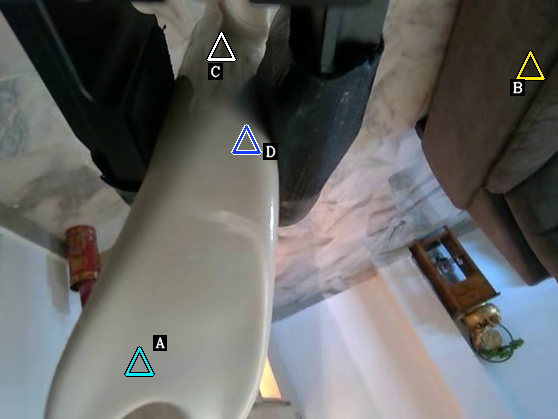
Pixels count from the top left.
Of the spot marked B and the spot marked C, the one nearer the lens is the spot marked C.
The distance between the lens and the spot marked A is 8 cm.
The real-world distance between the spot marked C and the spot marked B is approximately 109 cm.
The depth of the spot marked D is 6 cm.
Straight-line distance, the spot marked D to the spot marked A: 6 cm.
